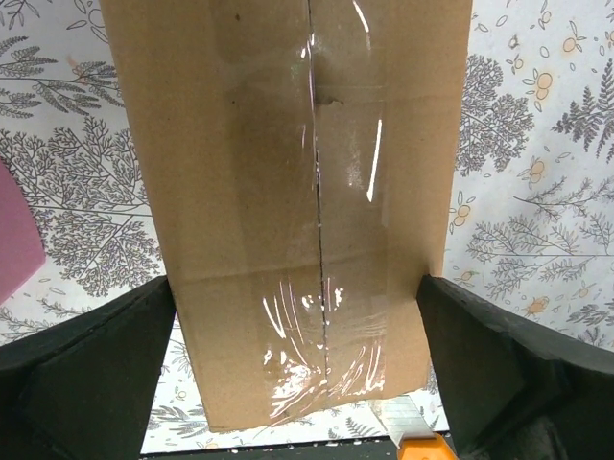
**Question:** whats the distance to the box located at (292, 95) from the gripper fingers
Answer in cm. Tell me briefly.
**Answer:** Looks like 6.8 cm.

